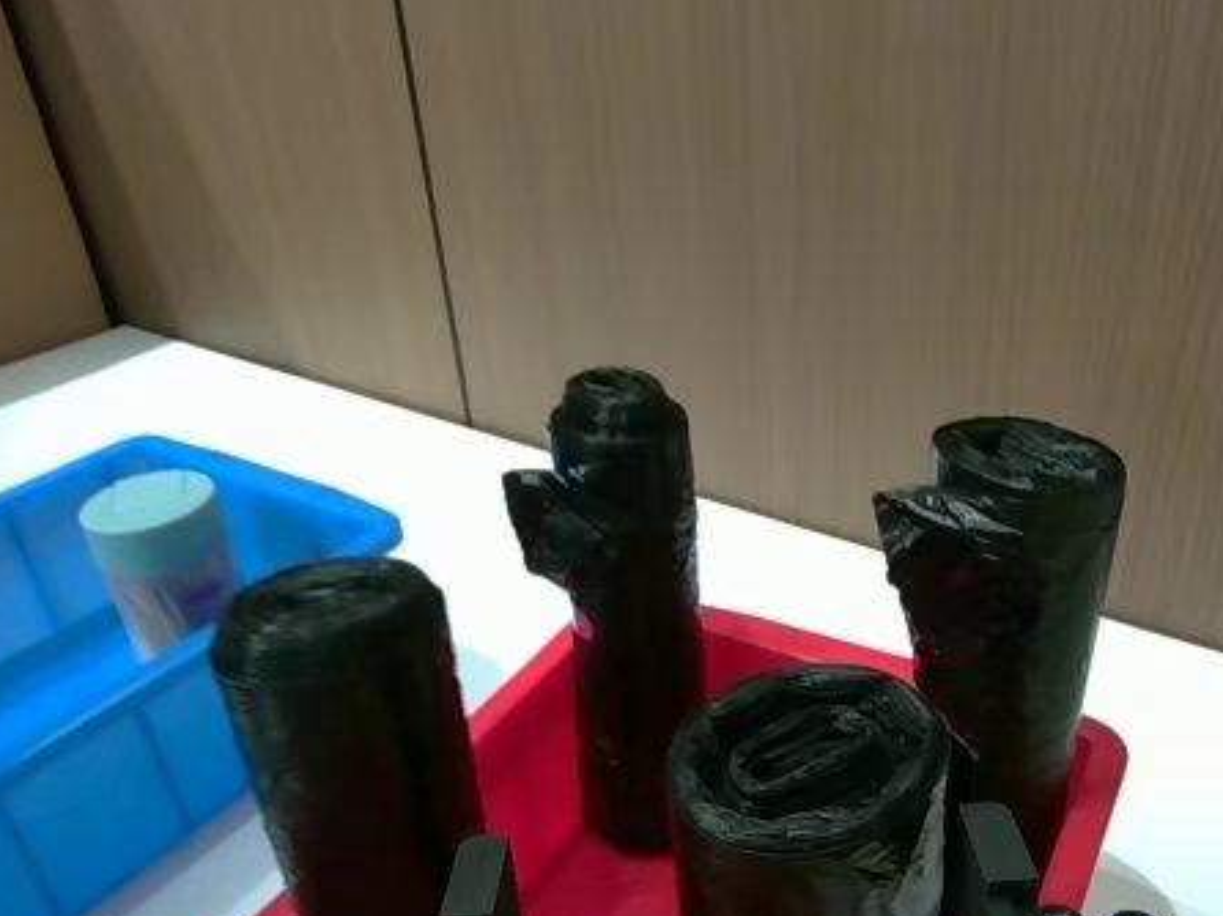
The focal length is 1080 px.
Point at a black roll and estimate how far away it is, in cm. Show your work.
Location: (804, 791)
Edges: (676, 864), (941, 877)
Size in the image = sqrt((941 - 676)**2 + (877 - 864)**2) = 265 px
Actual size ~ 4.4 cm
Depth = focal length * actual size / size in the image = 1080 * 4.4 / 265 = 17.9 cm
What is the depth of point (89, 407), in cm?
71.9
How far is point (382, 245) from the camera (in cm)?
64.0
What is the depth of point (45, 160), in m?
0.78
